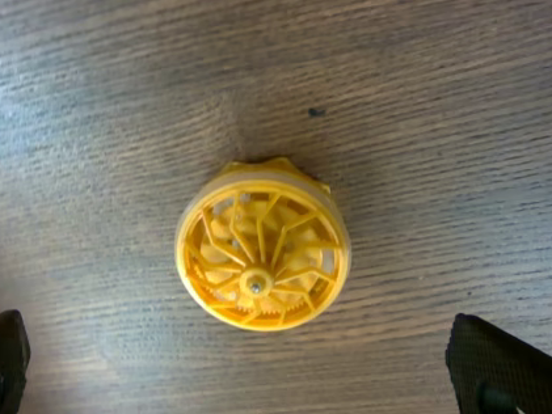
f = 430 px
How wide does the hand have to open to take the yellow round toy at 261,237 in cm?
approximately 5.0 cm
